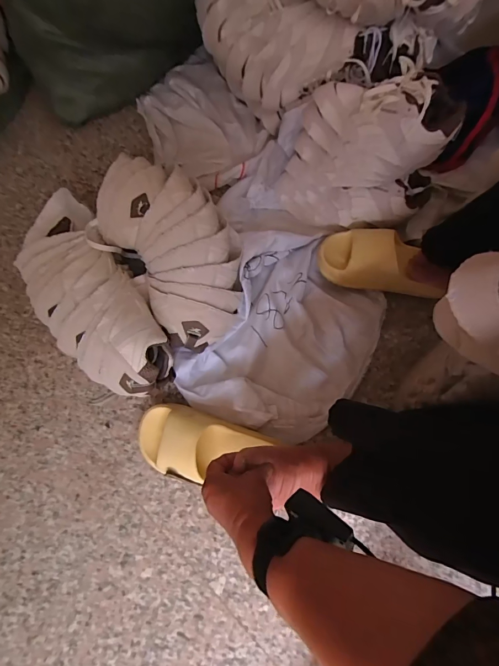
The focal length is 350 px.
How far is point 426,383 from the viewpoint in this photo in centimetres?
43.7

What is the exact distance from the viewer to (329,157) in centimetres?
60.0

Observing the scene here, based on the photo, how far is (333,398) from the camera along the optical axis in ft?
1.907

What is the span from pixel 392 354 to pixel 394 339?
0.092 ft

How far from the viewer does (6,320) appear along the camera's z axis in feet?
2.222

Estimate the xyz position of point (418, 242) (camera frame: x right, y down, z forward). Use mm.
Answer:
(311, -167, 651)

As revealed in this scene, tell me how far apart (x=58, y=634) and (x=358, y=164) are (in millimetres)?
822

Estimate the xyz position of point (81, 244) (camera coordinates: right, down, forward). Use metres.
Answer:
(-0.279, -0.146, 0.588)

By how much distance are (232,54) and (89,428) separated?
2.410 ft

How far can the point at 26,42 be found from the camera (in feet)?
2.350

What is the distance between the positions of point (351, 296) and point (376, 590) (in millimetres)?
478

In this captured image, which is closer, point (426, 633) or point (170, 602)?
point (426, 633)

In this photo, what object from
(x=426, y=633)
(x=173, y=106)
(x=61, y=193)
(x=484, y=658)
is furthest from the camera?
(x=173, y=106)

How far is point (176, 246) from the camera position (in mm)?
555

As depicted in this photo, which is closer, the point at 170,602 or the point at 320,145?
the point at 170,602

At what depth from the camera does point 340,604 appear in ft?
0.786

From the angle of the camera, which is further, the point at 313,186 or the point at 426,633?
the point at 313,186

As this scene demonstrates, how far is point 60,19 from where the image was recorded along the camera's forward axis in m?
0.667

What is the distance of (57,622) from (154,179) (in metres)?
0.669

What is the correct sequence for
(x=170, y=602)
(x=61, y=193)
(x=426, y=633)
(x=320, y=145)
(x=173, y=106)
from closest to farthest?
(x=426, y=633)
(x=170, y=602)
(x=320, y=145)
(x=61, y=193)
(x=173, y=106)

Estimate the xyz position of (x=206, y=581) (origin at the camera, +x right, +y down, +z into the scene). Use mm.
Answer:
(-62, 358, 509)

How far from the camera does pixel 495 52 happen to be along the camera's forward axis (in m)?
0.666

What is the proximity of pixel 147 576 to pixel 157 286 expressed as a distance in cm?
43.1
